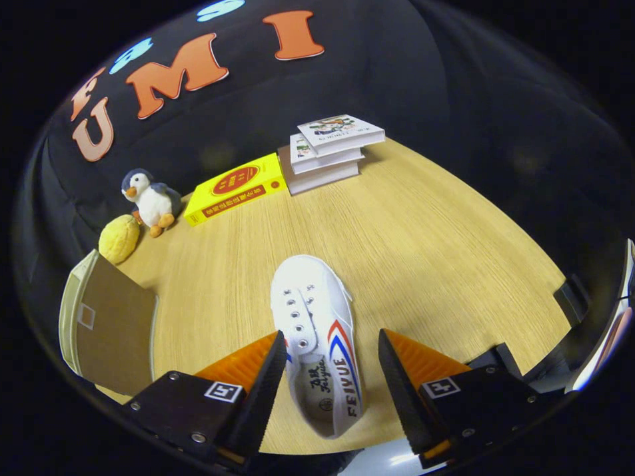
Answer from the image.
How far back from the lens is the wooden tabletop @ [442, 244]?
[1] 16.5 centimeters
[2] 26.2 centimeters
2
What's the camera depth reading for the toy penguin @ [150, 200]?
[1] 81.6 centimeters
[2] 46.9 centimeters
2
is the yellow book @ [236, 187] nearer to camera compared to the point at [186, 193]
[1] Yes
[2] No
1
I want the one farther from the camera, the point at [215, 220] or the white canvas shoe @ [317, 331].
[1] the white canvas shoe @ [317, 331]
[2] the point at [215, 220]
2
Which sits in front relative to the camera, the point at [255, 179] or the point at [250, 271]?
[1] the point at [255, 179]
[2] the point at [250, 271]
2
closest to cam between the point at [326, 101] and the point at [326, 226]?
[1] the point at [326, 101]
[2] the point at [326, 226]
2
